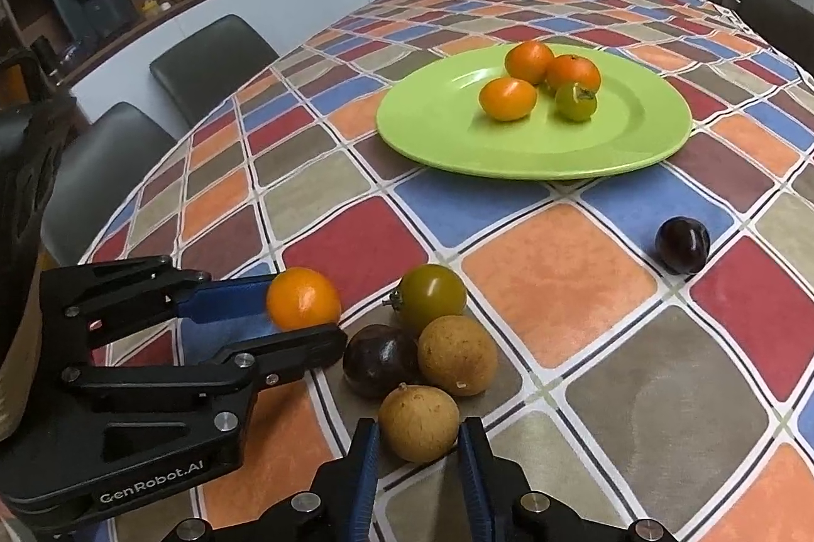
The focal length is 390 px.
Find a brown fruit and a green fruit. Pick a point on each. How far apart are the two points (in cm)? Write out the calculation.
Brown fruit: at (456, 352), depth ≈ 12.4 cm
Green fruit: at (429, 292), depth ≈ 14.2 cm
Difference in the image plane ≈ 2.2 cm
Depth difference = 14.2 - 12.4 = 1.8 cm
Straight-line distance = sqrt(difference in the image plane^2 + depth difference^2) = sqrt(2.2^2 + 1.8^2) = 2.8 cm
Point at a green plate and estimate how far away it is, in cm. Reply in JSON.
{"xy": [432, 117], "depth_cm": 24.6}
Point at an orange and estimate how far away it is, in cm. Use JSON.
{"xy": [303, 298], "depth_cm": 15.2}
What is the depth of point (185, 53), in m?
0.721
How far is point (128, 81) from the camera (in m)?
0.634
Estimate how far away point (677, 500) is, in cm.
10.0
